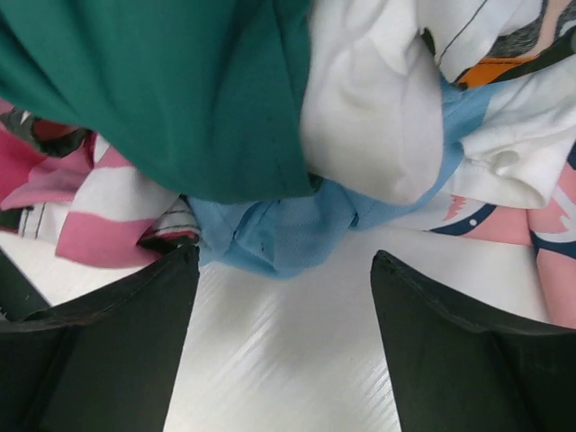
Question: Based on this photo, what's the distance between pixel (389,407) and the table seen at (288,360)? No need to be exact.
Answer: Approximately 2 inches

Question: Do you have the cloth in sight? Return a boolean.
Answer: True

